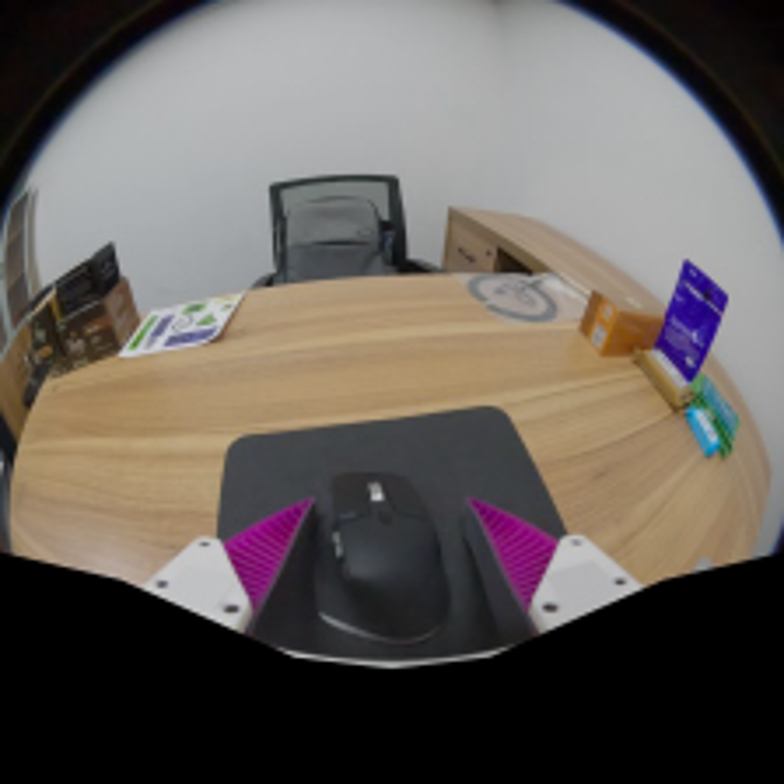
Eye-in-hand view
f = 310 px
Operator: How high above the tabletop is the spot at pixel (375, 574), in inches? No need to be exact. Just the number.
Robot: 2
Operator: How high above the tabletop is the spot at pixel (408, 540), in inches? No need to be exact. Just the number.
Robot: 2
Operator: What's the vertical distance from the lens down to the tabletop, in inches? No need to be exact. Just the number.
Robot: 8
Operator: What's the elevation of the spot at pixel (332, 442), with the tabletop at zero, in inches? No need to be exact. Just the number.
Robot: 0
